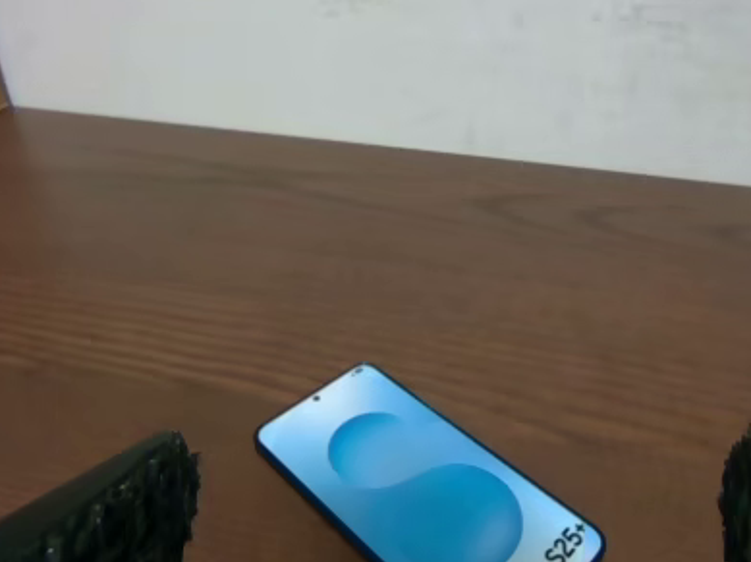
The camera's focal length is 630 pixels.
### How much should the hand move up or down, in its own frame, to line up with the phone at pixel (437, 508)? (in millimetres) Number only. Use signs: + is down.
152

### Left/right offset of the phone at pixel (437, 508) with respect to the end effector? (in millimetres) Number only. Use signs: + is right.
-12

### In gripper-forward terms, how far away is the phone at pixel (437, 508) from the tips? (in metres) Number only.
0.125

